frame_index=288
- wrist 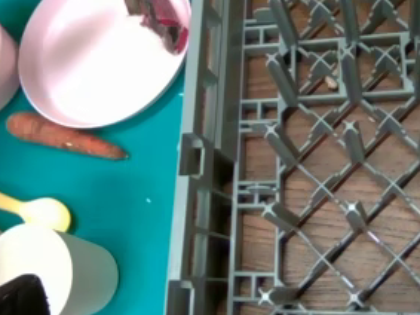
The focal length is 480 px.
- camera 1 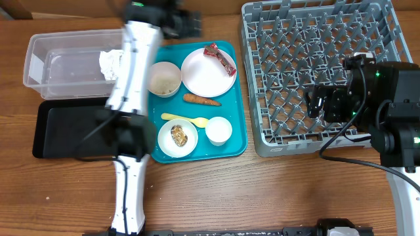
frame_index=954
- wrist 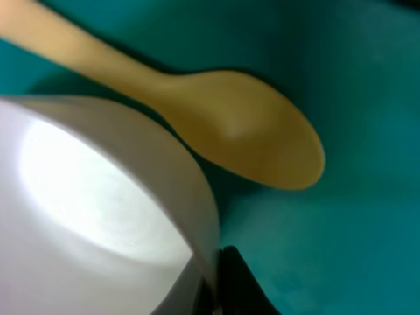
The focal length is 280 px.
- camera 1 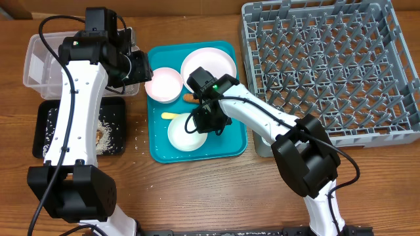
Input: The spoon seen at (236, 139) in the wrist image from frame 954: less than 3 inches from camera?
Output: No.
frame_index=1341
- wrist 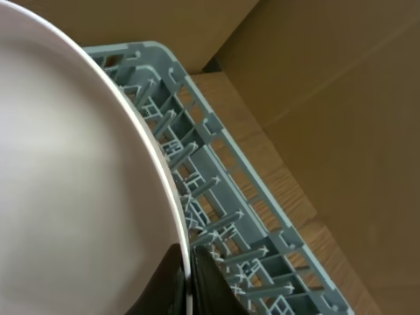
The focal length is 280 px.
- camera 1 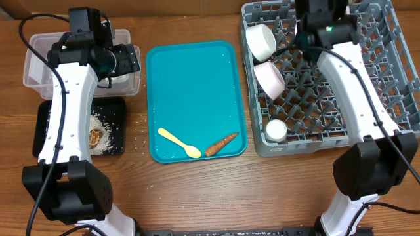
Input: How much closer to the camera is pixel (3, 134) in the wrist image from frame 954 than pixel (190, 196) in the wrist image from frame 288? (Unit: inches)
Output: 8.0 inches.
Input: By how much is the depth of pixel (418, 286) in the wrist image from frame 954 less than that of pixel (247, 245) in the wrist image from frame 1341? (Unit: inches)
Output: 12.7 inches.
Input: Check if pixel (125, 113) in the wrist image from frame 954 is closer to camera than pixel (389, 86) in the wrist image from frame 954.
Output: No.
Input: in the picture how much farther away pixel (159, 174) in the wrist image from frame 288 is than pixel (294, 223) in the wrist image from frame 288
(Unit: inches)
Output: 3.1 inches.
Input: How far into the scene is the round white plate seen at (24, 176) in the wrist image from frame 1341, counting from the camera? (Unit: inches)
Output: 4.8 inches.
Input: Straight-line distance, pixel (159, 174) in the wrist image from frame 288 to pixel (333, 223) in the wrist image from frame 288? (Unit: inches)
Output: 6.3 inches.
